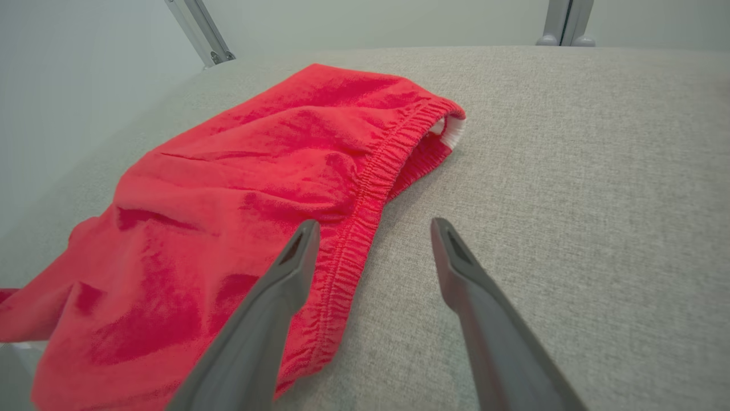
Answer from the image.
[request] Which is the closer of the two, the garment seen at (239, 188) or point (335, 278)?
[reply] point (335, 278)
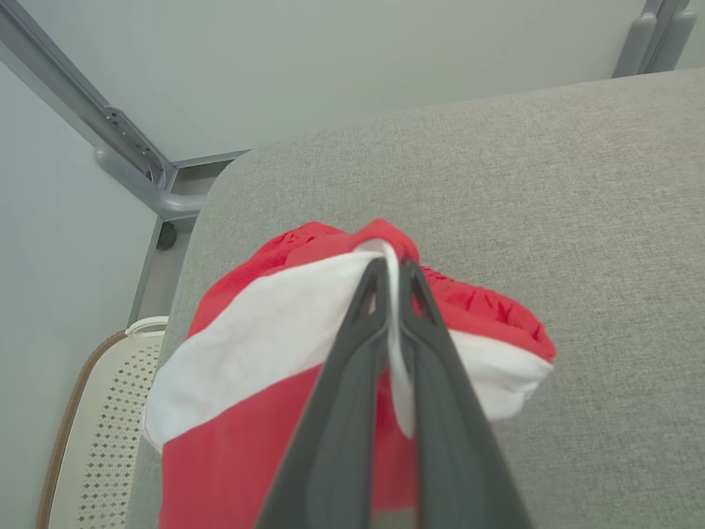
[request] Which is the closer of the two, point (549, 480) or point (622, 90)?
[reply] point (549, 480)
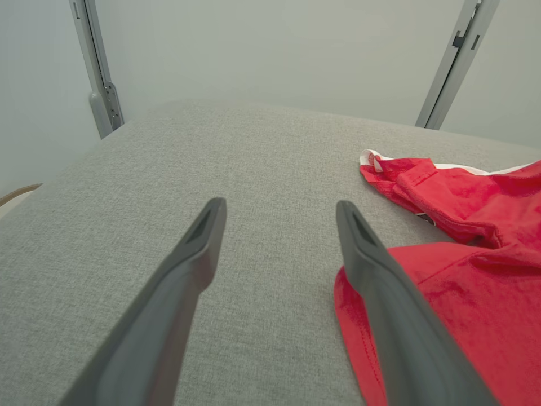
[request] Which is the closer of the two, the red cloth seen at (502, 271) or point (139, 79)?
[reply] the red cloth seen at (502, 271)
